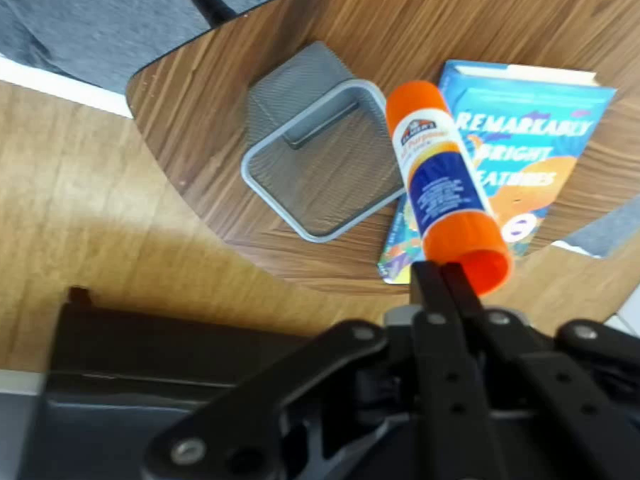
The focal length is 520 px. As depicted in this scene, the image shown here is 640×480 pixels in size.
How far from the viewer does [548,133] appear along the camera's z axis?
46.6 cm

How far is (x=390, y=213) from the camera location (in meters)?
0.54

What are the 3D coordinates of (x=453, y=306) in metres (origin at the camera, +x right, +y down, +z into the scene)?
(0.035, 0.018, 0.136)

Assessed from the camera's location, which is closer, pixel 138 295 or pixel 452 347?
pixel 452 347

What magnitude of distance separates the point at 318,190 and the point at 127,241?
52.47 inches

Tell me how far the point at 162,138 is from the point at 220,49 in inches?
3.38

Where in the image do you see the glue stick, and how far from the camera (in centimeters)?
(443, 176), 18.4 centimeters

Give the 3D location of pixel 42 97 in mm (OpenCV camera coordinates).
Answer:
(-708, -364, 1367)

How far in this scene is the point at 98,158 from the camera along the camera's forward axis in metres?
1.49

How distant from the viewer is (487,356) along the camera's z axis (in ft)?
0.38

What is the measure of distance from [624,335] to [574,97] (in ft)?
1.29

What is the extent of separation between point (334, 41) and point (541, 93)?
0.18 meters

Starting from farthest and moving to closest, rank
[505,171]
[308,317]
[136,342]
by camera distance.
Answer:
[308,317] > [136,342] > [505,171]

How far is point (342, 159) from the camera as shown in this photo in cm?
46.2

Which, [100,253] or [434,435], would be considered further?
[100,253]

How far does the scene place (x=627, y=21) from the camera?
45.6cm

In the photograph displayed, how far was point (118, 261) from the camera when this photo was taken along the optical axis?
1.70 meters

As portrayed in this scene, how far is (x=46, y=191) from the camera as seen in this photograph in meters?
1.51
